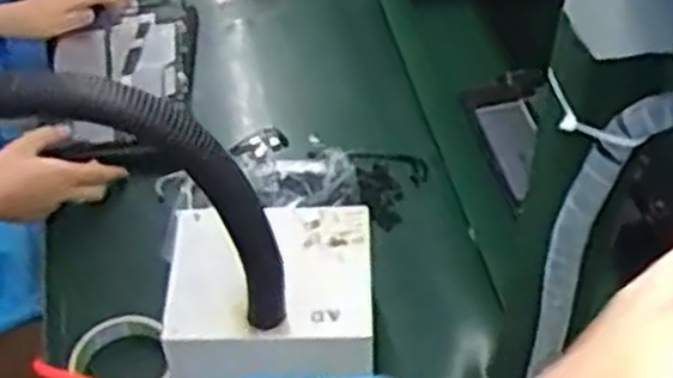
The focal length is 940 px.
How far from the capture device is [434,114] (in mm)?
1079

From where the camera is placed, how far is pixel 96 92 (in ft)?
1.800

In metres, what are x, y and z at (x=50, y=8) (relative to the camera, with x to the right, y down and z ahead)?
(-0.320, -0.202, 1.051)

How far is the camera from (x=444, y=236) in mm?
908

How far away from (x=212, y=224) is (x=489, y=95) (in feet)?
1.216

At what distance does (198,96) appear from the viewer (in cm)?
99.4

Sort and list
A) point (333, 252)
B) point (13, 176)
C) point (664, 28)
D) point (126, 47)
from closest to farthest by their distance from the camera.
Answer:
point (664, 28) → point (333, 252) → point (13, 176) → point (126, 47)

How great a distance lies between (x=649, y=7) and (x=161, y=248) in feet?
1.767

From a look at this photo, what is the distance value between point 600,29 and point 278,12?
0.753 meters

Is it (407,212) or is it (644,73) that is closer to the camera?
(644,73)

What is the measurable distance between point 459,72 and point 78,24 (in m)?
0.440

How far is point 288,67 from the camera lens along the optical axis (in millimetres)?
1131

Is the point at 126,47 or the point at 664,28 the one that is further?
the point at 126,47

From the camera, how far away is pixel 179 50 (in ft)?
3.472

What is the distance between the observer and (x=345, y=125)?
43.09 inches

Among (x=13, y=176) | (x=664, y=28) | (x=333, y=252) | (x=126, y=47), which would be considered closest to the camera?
(x=664, y=28)

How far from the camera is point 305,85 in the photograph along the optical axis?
3.680ft

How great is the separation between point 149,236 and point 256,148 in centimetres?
15.2

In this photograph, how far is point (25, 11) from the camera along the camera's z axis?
103.9cm

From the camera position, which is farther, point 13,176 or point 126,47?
point 126,47

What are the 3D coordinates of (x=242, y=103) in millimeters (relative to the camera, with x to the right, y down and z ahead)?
(-102, -93, 1020)

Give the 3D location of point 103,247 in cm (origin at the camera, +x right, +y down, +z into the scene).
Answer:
(-21.4, 5.3, 87.5)

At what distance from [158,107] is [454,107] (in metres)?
0.565
